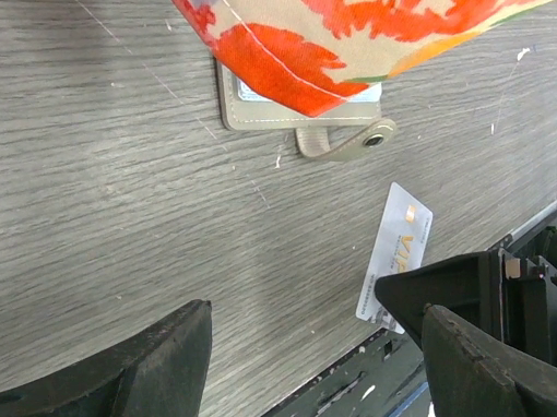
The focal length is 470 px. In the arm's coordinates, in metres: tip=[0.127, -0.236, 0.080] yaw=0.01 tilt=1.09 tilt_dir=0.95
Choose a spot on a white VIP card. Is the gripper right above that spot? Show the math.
White VIP card: at (402, 237)
Going straight down, the gripper lands at: (195, 289)
Error right in the image ≈ 0.149 m
Error up in the image ≈ 0.018 m
Image right, in the arm's axes = (cos(yaw), sin(yaw)) = (cos(0.01), sin(0.01)) = (1.000, 0.010)
Image up, in the arm's axes = (-sin(yaw), cos(yaw)) = (-0.010, 1.000)
Move = error right · image right + error up · image up = 0.149 · (1.000, 0.010) + 0.018 · (-0.010, 1.000) = (0.149, 0.019) m
Goal = tip + move = (0.127, -0.236) + (0.149, 0.019) = (0.276, -0.217) m
Length of the move = √(0.149² + 0.019²) = 0.150 m
Lined up (within 0.02 m)? 0.150 ≥ 0.02, so no
